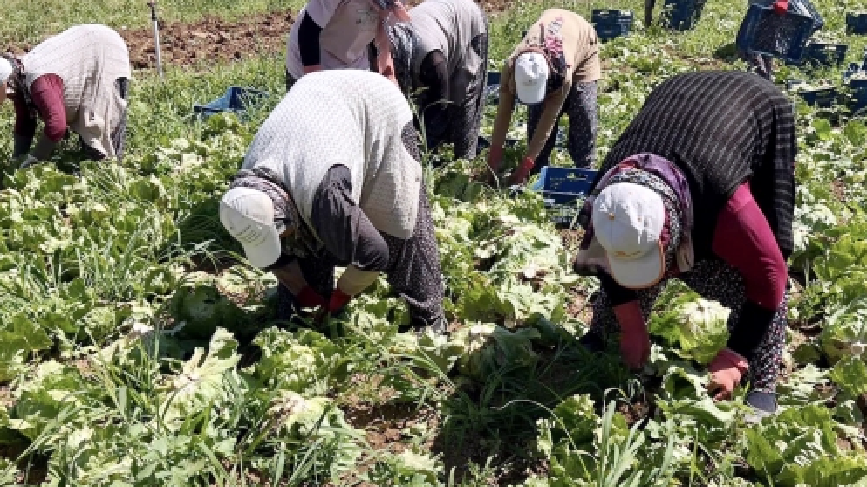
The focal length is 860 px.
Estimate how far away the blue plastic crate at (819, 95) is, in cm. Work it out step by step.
Opposite edges: (797, 94), (837, 94)
Actual span ≈ 32.3 cm
Span in the image = 837 − 797 = 40 px
Depth = focal length × actual span ÷ span in the image = 860 × 32.3 ÷ 40 = 694.4 cm
